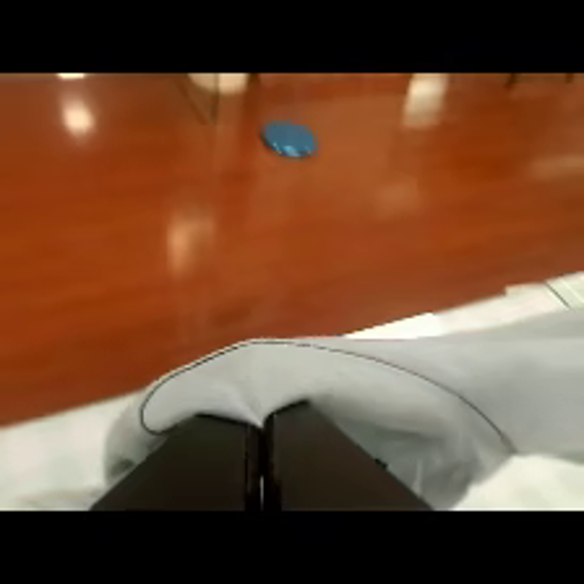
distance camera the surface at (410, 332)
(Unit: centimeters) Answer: roughly 97.2 cm
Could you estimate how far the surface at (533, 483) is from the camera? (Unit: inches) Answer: roughly 32.0 in
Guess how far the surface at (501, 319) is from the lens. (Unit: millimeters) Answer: roughly 1020 mm
